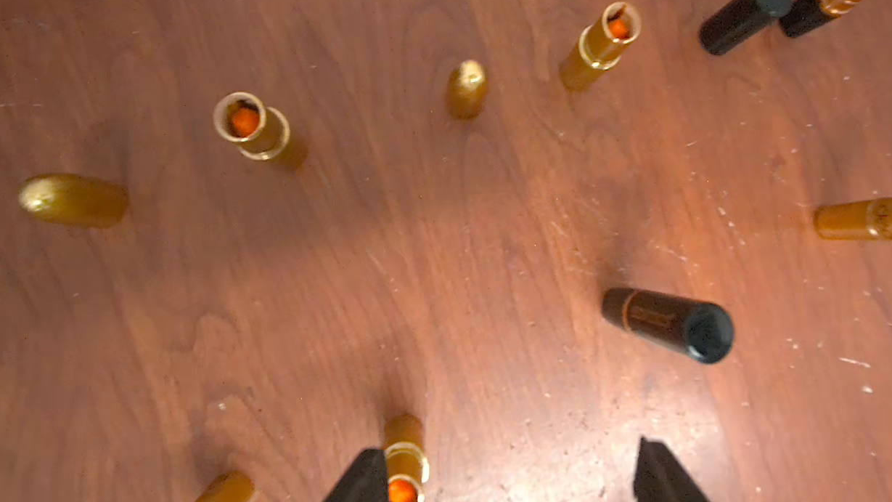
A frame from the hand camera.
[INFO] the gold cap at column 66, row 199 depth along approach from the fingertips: 9.7 centimeters.
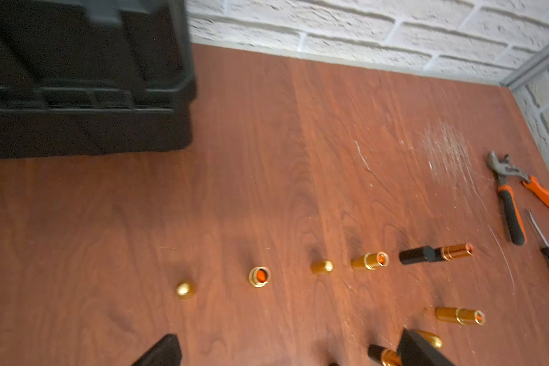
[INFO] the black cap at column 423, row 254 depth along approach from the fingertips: 19.2 centimeters.
